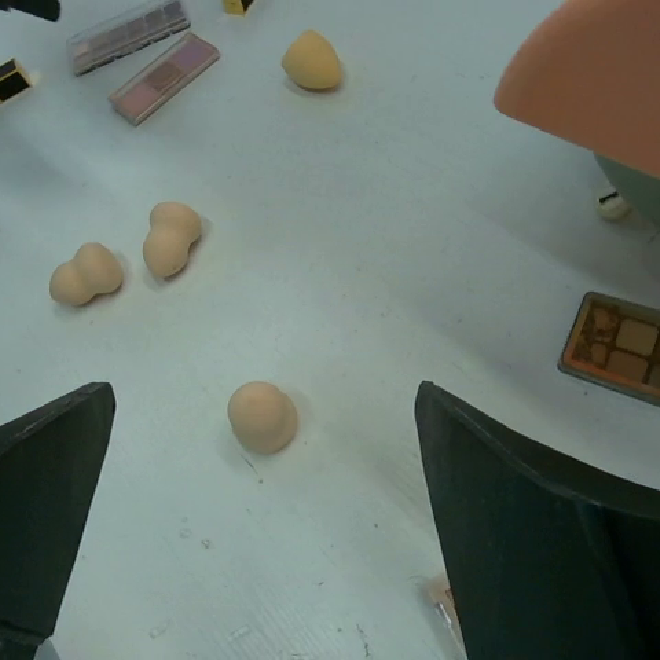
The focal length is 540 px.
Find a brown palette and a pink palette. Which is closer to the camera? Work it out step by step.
Brown palette: at (653, 356), depth ≈ 29.6 cm
Pink palette: at (193, 55), depth ≈ 50.4 cm
Depths: 29.6 < 50.4
Answer: brown palette
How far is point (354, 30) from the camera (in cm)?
47.5
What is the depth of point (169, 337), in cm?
38.6
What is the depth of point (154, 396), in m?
0.37
